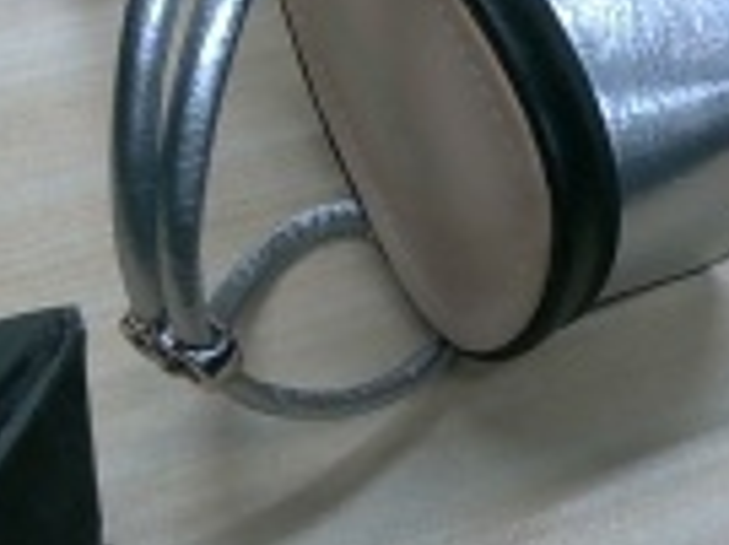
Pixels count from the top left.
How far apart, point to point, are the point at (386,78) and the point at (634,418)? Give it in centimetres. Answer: Around 6.3 cm.
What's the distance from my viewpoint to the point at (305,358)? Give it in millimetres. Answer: Around 182 mm.
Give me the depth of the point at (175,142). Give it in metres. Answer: Around 0.132 m.
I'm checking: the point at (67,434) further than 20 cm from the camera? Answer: No.
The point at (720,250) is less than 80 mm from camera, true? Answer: No.
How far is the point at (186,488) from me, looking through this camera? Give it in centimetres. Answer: Around 16.8 cm.
